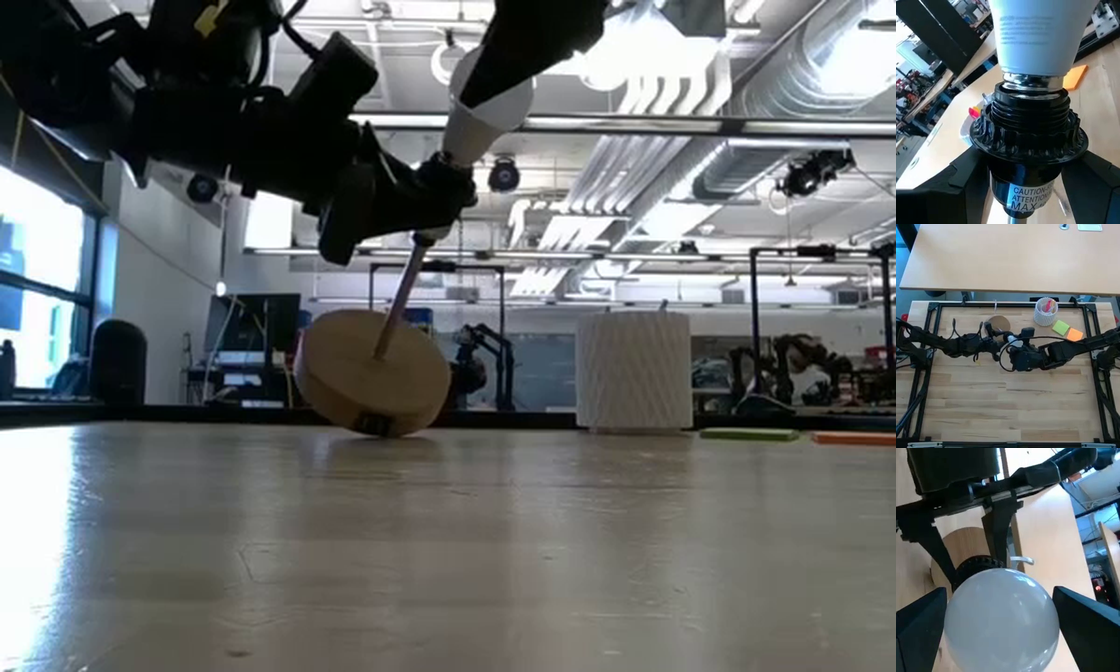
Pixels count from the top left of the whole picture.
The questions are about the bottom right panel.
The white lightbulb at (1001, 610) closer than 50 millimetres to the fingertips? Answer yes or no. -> yes
